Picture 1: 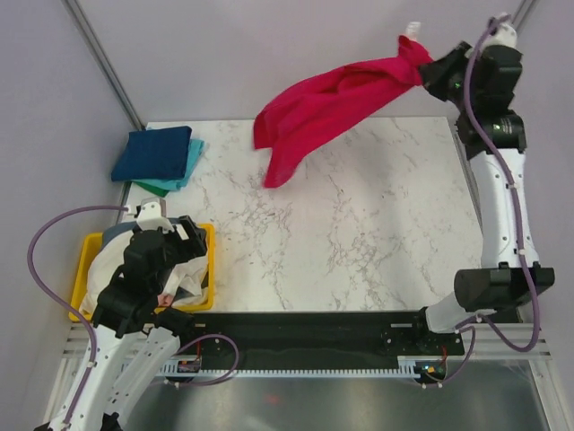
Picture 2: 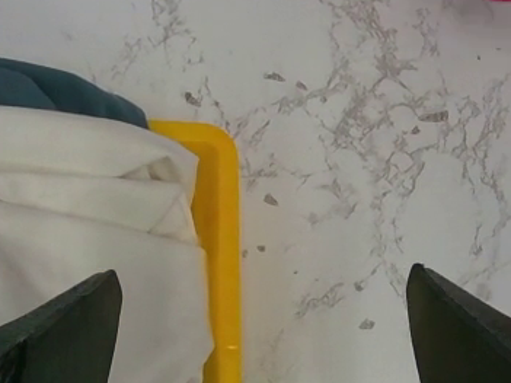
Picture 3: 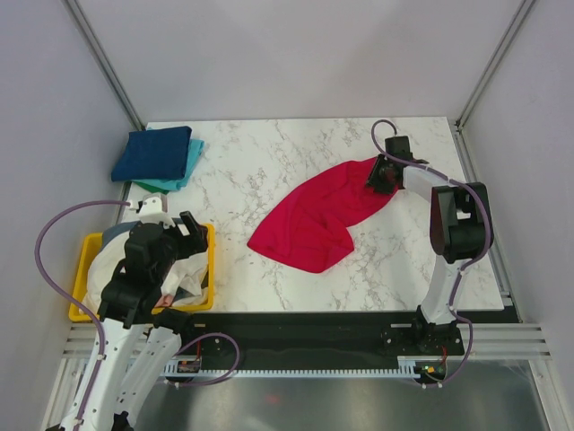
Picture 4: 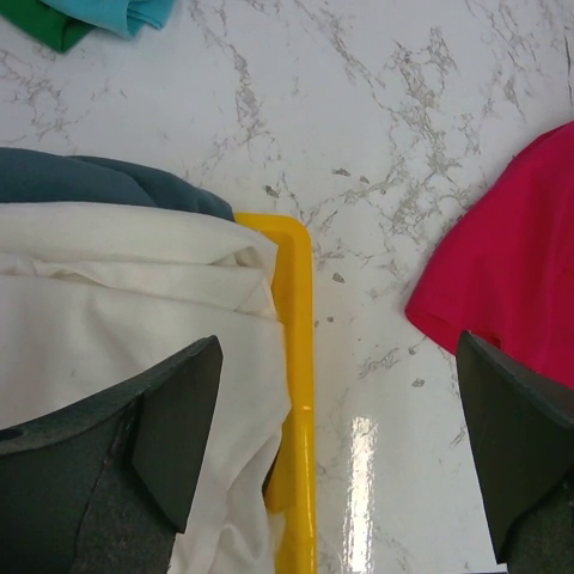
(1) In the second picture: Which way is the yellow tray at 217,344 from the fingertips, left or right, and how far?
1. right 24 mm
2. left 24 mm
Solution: 2
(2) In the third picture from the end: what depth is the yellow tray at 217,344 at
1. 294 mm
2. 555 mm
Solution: 1
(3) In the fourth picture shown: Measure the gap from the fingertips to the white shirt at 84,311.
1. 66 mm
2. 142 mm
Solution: 2
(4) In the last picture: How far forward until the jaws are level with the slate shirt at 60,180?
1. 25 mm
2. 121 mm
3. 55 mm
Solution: 2
